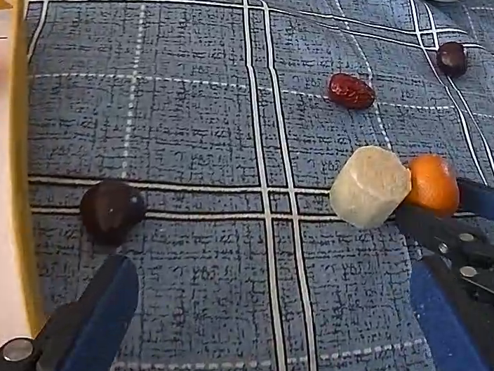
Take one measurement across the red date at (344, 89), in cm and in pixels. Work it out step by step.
Real size ~ 3.1 cm
Opposite edges: (328, 81), (372, 103)
Size in pixels = sqrt((372 - 328)**2 + (103 - 81)**2) = 49 px
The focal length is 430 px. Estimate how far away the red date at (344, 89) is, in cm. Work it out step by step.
Distance = focal length * real size / size in pixels = 430 * 3.1 / 49 = 27.2 cm
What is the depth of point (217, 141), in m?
0.231
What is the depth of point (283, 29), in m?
0.291
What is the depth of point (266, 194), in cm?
21.8
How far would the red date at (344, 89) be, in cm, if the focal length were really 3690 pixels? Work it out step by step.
Distance = focal length * real size / size in pixels = 3690 * 3.1 / 49 = 233.4 cm
